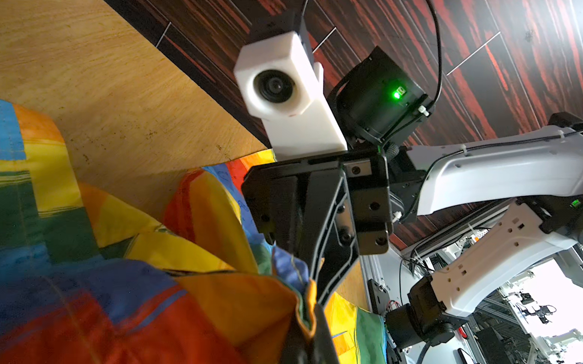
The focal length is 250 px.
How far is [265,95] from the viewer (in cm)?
12.2

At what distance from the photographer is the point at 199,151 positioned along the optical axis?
1.330ft

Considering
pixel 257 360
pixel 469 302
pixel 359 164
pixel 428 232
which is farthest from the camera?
pixel 428 232

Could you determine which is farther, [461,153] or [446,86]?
[446,86]

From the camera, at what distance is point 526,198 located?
1.112ft

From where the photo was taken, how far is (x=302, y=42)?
0.125 m

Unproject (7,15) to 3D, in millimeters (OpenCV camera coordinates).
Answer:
(-324, -179, 293)

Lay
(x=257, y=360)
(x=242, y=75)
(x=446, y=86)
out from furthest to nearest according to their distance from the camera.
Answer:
1. (x=446, y=86)
2. (x=242, y=75)
3. (x=257, y=360)

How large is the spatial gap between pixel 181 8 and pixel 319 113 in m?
0.472

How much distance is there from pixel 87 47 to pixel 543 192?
61.0 centimetres

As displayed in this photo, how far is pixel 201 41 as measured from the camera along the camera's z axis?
493 millimetres

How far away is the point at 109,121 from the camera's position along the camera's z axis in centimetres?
31.6

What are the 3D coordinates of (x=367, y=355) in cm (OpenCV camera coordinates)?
(12.4, 26.2, 41.3)

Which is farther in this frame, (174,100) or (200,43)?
(200,43)

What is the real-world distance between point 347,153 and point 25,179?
0.243 meters

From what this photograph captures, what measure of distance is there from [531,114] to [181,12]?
0.787 metres

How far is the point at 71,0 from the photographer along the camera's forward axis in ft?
1.235

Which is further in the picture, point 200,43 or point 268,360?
point 200,43

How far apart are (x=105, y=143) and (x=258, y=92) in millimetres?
265

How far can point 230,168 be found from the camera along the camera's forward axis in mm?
420

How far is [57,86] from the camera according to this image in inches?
11.47

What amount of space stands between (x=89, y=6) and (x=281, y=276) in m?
0.522

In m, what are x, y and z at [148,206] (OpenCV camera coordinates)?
(-0.162, 0.025, 0.294)
